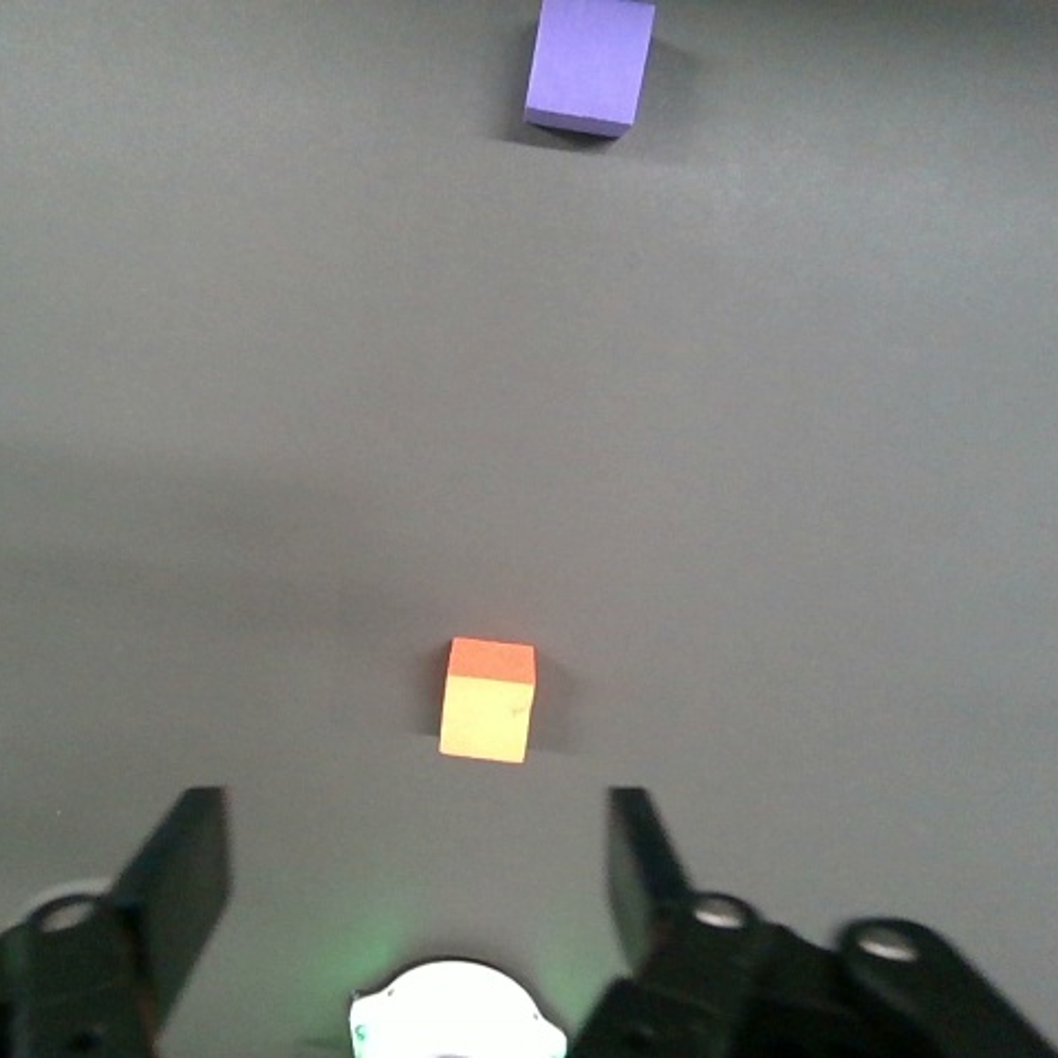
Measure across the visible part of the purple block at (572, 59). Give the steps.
True span ≈ 6.1 cm
Endpoints: (533, 53), (642, 72)
Span in the image = √((642 − 533)² + (72 − 53)²) = 111 px
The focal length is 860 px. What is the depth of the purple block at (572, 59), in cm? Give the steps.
Depth = focal length × true span / span in the image = 860 × 6.1 / 111 = 47.3 cm
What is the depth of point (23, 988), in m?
0.104
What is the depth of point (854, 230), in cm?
53.5
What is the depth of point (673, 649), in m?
0.629
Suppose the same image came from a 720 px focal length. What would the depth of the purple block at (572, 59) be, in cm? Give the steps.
Depth = focal length × true span / span in the image = 720 × 6.1 / 111 = 39.6 cm
